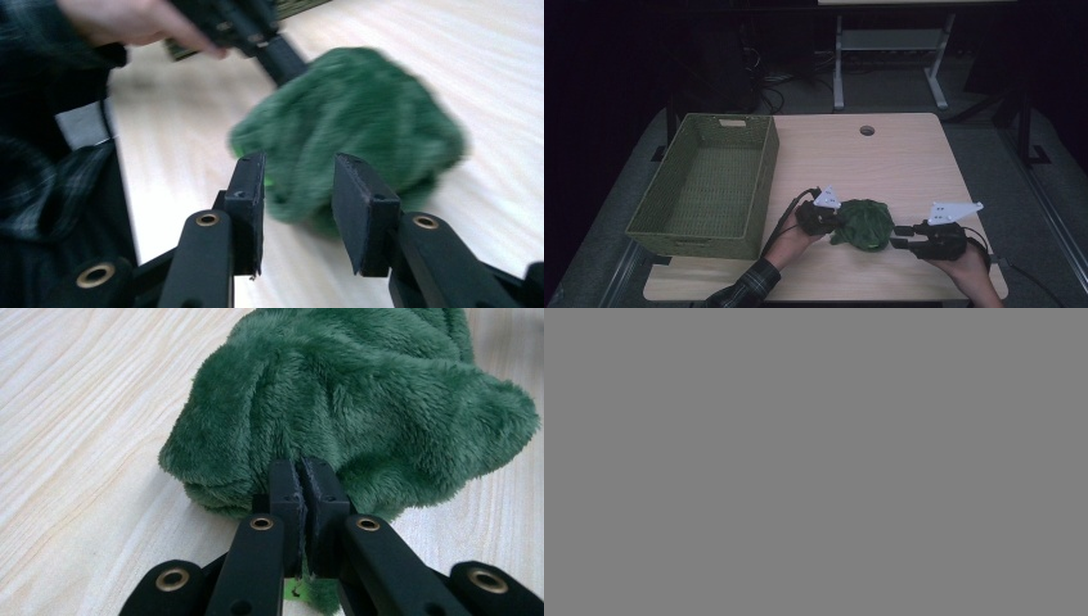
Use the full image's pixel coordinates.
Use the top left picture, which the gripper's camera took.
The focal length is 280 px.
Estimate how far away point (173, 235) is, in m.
0.204
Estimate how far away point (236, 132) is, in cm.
17.5
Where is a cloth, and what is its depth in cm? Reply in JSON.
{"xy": [358, 109], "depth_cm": 15.4}
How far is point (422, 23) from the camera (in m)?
0.323
